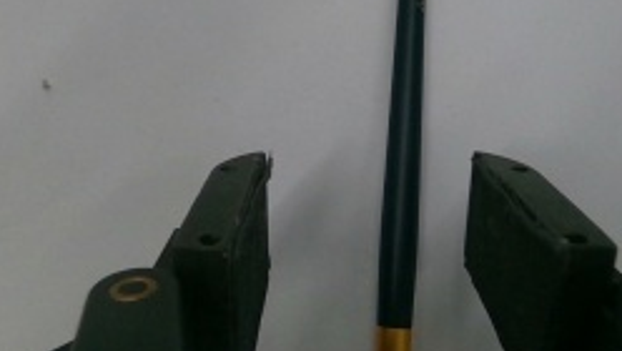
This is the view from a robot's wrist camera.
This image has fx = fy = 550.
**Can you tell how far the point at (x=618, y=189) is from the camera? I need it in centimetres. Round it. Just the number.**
12

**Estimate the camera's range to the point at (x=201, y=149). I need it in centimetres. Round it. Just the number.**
13

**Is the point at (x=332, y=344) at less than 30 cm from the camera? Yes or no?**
yes

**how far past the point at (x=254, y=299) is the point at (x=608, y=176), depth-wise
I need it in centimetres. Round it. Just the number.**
3

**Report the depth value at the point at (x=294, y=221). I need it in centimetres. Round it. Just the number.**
13

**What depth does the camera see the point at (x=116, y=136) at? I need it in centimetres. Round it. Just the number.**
14

